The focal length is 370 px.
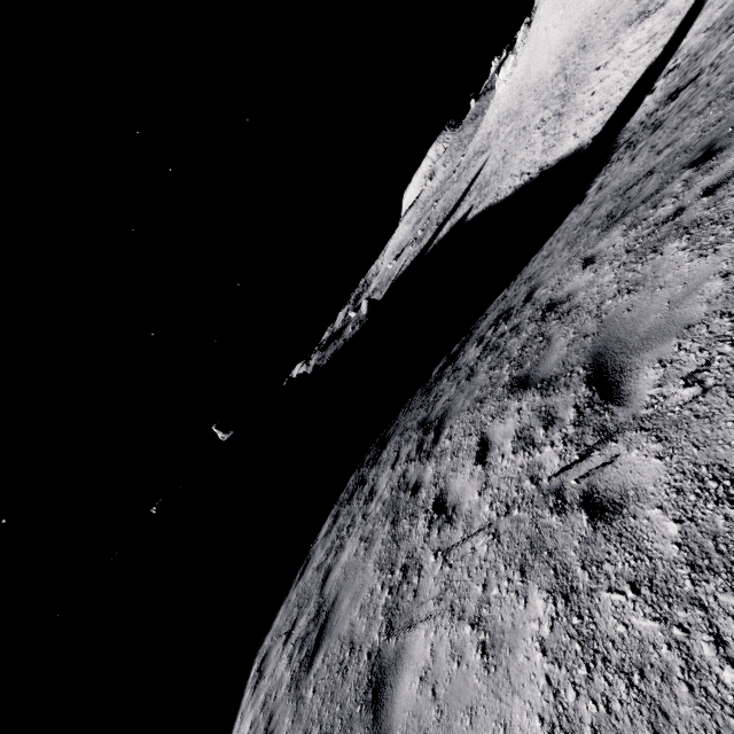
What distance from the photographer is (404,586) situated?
4.78 metres

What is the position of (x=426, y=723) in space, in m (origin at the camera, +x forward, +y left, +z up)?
(3.03, -0.49, -2.94)

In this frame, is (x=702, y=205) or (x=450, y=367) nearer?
(x=702, y=205)

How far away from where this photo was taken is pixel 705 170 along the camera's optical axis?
4.77 metres

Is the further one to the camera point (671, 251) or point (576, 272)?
point (576, 272)

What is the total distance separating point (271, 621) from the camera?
927cm

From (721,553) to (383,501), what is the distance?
245 inches

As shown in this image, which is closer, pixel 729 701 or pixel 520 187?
pixel 729 701

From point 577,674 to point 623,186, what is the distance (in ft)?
35.7

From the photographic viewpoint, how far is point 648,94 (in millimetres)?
20391

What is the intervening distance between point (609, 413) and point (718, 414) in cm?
92

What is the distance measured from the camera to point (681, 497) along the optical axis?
88.0 inches

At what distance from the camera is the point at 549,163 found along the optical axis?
3284cm

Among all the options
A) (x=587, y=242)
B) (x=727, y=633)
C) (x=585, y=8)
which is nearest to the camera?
(x=727, y=633)

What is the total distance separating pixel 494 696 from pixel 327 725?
9.29 feet

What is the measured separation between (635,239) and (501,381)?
2.79m

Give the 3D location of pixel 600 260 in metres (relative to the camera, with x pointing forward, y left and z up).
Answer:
(6.06, -3.85, 1.75)

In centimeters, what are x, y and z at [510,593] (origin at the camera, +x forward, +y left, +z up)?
(303, -119, -187)

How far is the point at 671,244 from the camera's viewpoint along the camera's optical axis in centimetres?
425

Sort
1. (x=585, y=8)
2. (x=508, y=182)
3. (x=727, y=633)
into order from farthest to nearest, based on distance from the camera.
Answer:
(x=585, y=8)
(x=508, y=182)
(x=727, y=633)

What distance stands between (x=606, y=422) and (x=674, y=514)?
1.10 meters

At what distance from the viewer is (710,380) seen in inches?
99.7

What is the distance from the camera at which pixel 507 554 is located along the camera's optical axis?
11.0 feet
